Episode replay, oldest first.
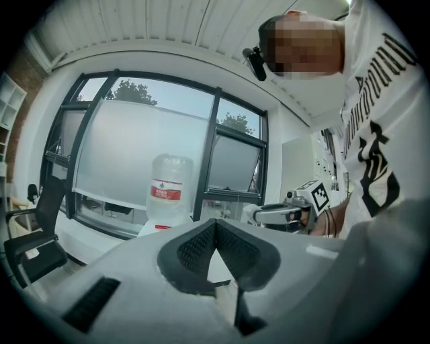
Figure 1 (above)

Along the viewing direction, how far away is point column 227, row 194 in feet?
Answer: 4.0 feet.
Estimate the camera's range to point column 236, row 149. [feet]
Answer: 4.6 feet.
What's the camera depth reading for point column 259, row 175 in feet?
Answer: 4.9 feet.
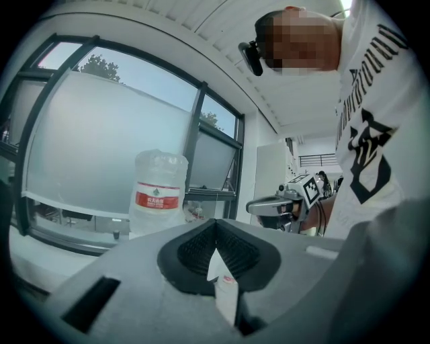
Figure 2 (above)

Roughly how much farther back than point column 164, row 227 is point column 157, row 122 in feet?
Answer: 1.6 feet.
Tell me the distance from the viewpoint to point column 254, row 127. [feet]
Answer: 5.2 feet.
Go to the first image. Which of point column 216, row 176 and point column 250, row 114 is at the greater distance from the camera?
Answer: Point column 250, row 114.
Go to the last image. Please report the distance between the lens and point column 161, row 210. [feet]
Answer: 1.3 feet.
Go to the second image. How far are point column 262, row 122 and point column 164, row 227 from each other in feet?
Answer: 7.2 feet.
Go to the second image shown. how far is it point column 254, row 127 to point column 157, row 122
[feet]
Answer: 4.8 feet.
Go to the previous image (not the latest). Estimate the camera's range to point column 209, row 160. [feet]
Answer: 3.8 feet.
